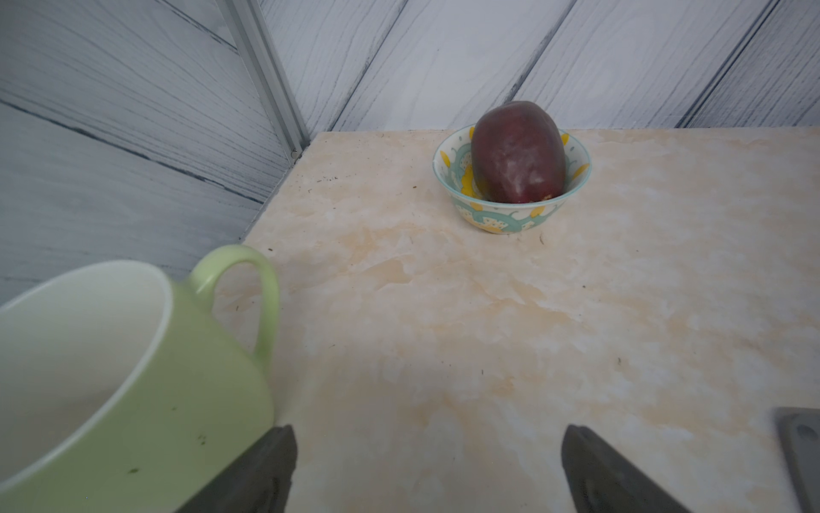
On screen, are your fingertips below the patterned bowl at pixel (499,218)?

Yes.

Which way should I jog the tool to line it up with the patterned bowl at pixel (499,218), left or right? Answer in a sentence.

Measured against the claw, the patterned bowl lies right.

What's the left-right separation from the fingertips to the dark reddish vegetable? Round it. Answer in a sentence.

The lateral offset of the dark reddish vegetable from the gripper fingertips is 7 centimeters right.

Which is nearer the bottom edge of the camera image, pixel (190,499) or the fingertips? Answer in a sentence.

Pixel (190,499) is nearer the bottom of the camera image than the fingertips.

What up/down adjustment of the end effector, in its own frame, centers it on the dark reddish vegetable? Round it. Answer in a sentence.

On the wrist cam picture, the dark reddish vegetable is away from where the fingers aim, vertically, by 6 centimeters up.

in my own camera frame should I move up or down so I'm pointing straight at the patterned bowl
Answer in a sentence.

Aiming the end effector at the patterned bowl requires, in the camera image, a move up.

